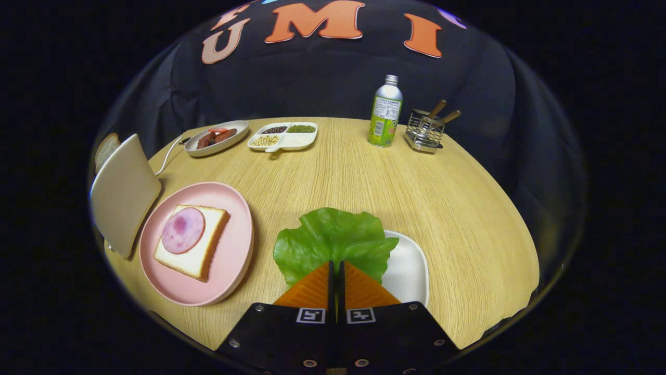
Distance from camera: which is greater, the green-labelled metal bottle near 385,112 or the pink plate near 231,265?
green-labelled metal bottle
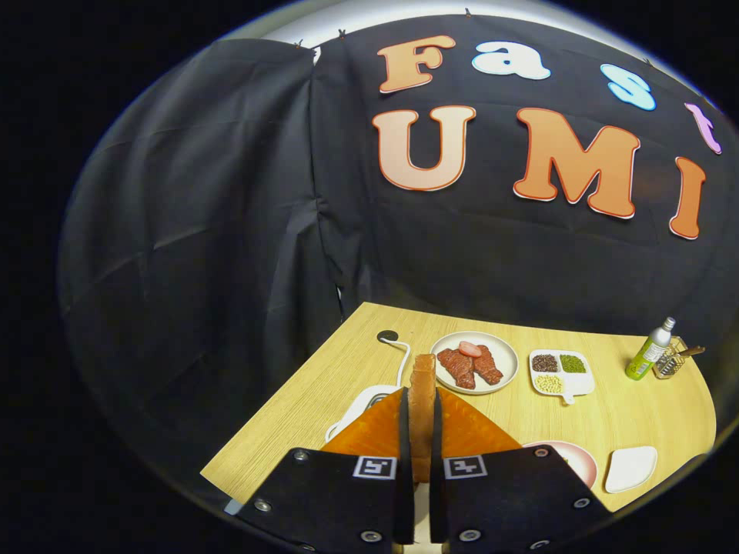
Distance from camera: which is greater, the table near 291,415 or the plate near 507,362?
plate
